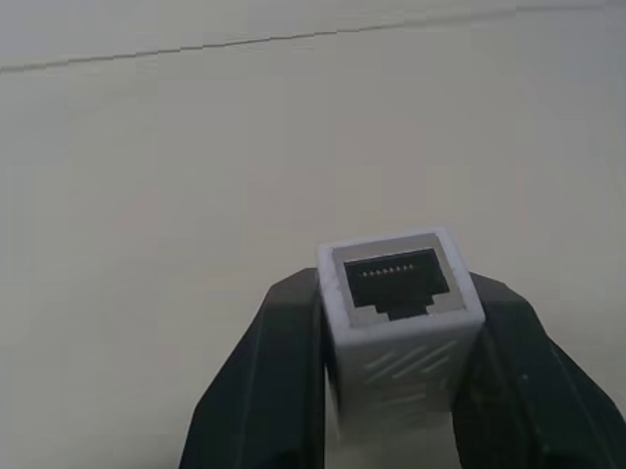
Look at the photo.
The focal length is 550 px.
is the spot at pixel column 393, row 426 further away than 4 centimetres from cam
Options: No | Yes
Yes
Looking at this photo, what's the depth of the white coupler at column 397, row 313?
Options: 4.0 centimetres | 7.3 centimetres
7.3 centimetres
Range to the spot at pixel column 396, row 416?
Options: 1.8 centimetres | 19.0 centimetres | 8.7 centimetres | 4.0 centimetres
8.7 centimetres
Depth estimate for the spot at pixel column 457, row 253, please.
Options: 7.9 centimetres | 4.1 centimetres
7.9 centimetres
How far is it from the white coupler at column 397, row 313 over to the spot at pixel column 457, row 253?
1.4 centimetres
